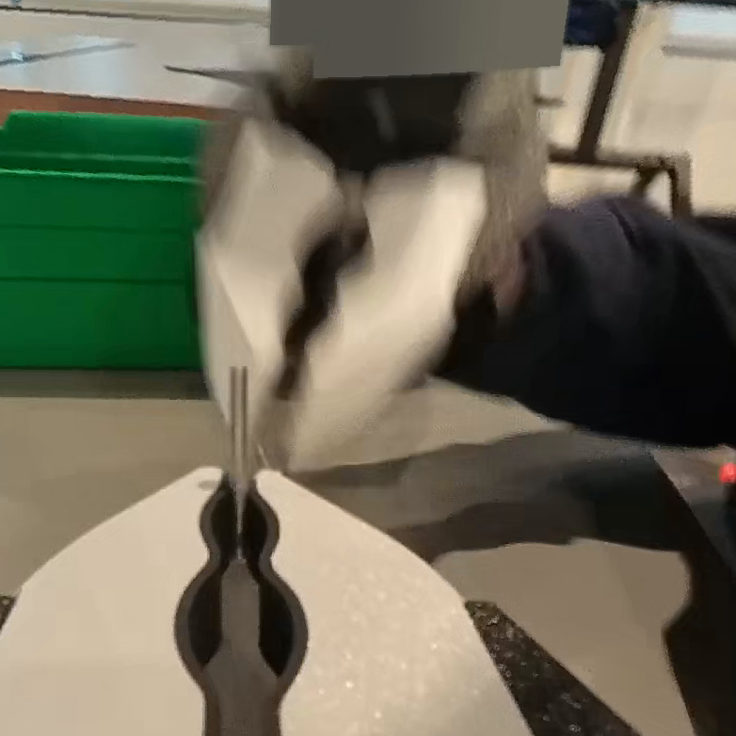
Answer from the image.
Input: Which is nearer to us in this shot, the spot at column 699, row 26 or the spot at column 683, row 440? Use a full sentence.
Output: The nearer to the camera, of the spot at column 699, row 26 and the spot at column 683, row 440, is the spot at column 683, row 440.
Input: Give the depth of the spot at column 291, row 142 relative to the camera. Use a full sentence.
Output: In camera coordinates, the spot at column 291, row 142 has a depth of 21.8 cm.
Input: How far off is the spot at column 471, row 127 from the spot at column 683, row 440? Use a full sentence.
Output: A string stretched from the spot at column 683, row 440 to the spot at column 471, row 127 would measure 16.1 cm.
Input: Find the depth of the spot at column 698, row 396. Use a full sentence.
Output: The spot at column 698, row 396 lies at roughly 30.1 cm from the camera.
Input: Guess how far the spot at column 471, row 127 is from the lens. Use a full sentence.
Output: The camera is separated from the spot at column 471, row 127 by 22.2 cm.
